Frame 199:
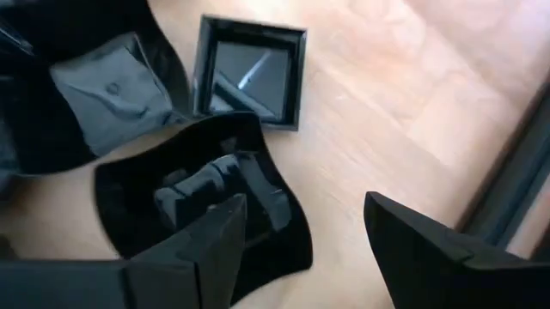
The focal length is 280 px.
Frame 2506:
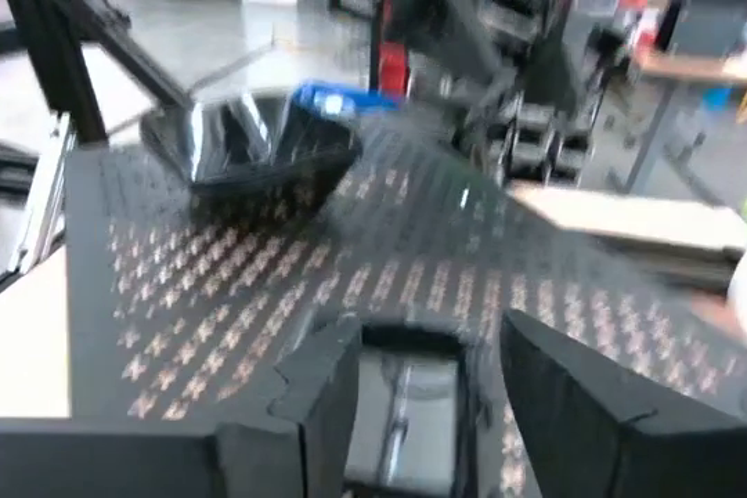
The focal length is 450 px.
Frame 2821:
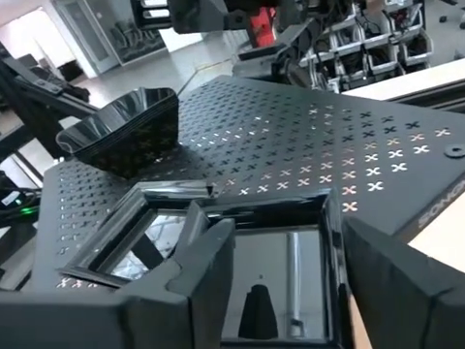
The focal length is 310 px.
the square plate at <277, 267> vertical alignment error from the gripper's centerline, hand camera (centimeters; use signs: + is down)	1.7
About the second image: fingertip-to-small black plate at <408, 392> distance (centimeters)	4.9
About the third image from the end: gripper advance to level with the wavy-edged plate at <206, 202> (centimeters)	4.5
